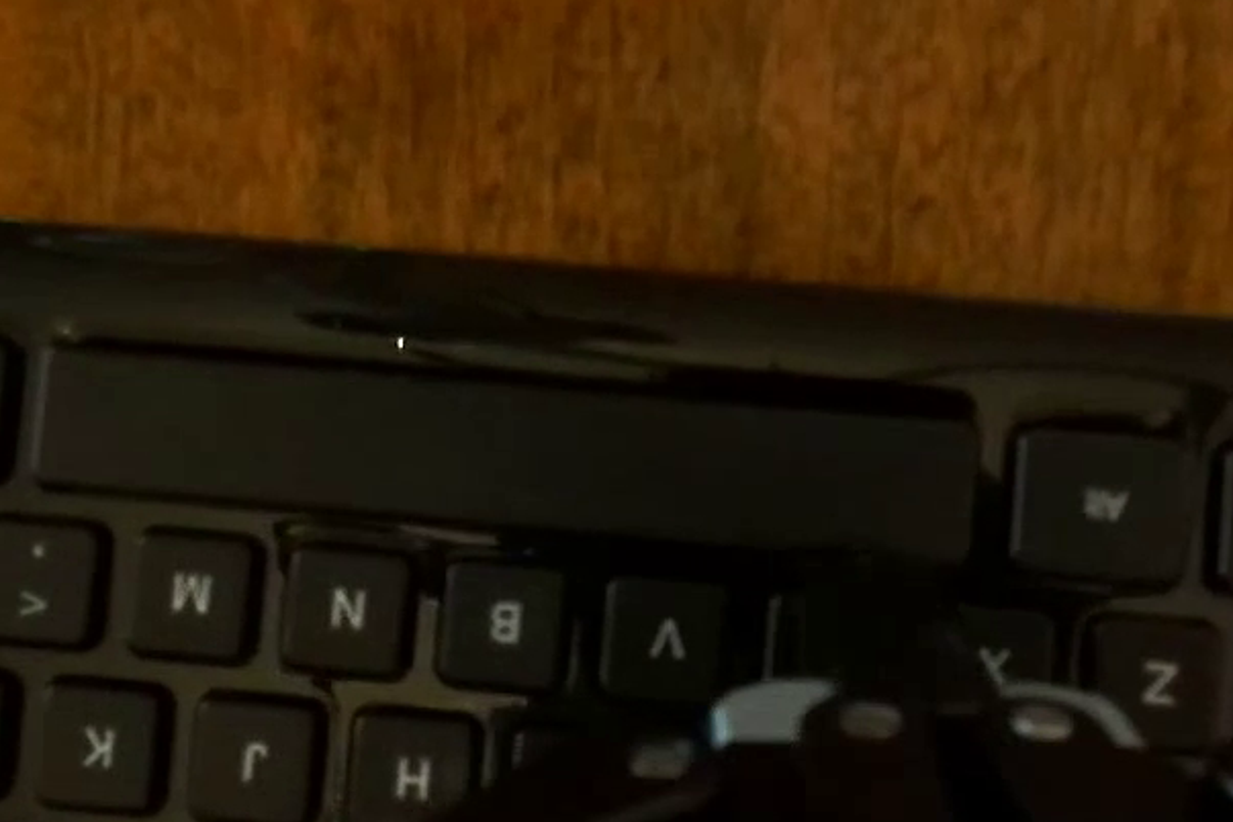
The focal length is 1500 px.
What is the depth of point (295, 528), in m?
0.18
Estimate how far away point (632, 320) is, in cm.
18.0
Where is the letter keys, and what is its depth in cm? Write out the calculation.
Pixel: (97, 747)
Opposite edges: (94, 808), (104, 688)
Span in the image = sqrt((104 - 94)**2 + (808 - 688)**2) = 120 px
Real span ~ 1.4 cm
Depth = focal length * real span / span in the image = 1500 * 1.4 / 120 = 17.5 cm
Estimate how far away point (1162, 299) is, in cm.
18.9
